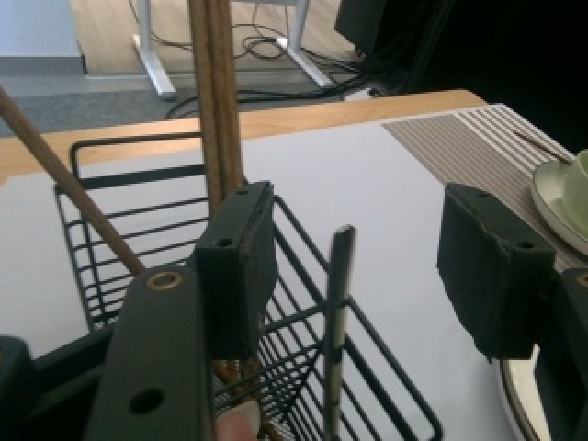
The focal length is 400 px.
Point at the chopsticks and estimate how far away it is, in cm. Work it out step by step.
Pixel: (215, 101)
Endpoints: (199, 107), (238, 104)
Size in the image = √((238 - 199)² + (107 - 104)²) = 39 px
True size ≈ 1.9 cm
Distance from the camera = focal length × true size / size in the image = 400 × 1.9 / 39 = 19.5 cm
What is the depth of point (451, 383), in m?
0.29
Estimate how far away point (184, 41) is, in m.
1.96
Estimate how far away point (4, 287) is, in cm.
25.9
